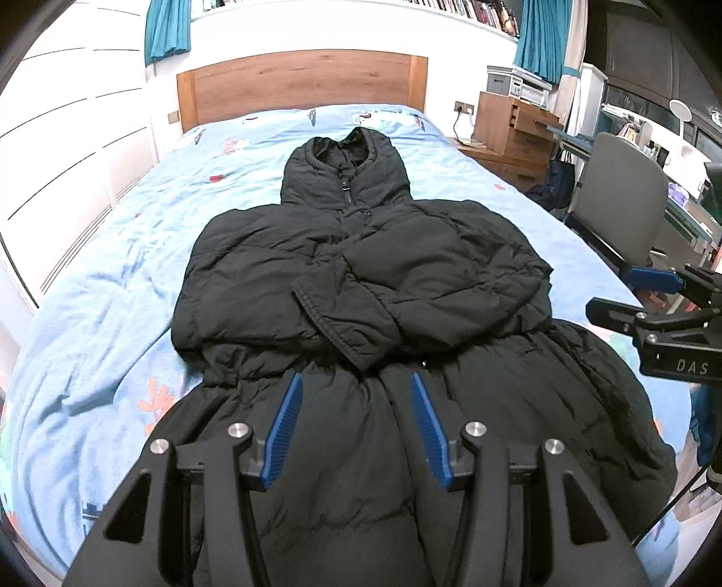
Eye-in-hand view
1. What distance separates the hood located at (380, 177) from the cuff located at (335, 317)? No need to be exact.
36 cm
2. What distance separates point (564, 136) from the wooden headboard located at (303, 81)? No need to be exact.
155 cm
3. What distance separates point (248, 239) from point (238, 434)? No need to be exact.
28 cm
